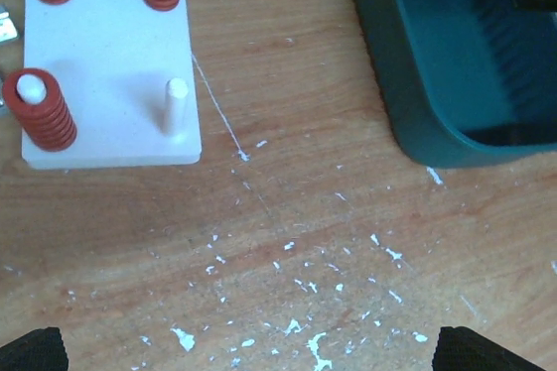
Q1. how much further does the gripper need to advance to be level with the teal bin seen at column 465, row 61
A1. About 34.7 centimeters, forward only.

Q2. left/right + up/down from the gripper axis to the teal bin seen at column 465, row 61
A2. It's 21.8 centimeters right and 4.0 centimeters up in the gripper's frame.

